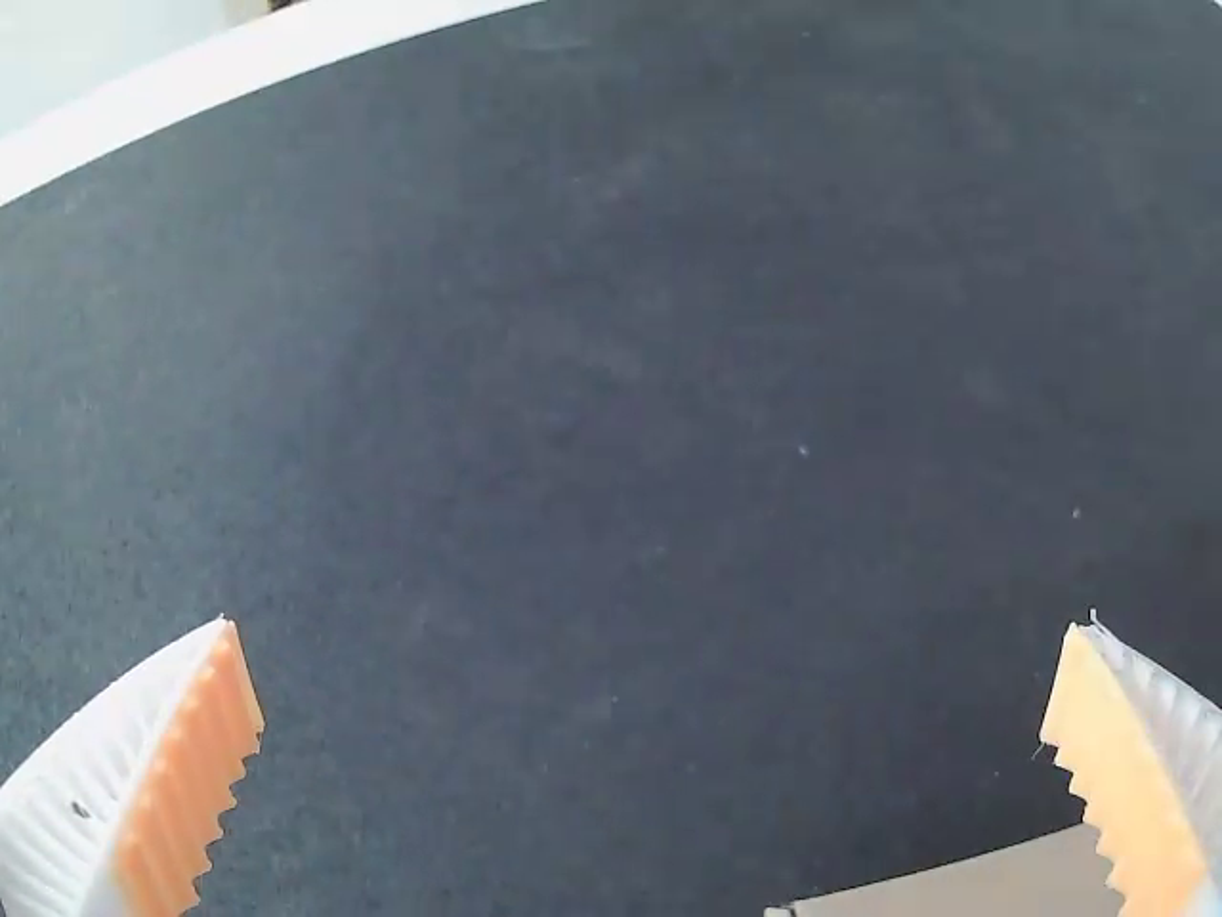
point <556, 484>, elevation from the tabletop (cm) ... 0
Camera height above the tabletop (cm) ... 36
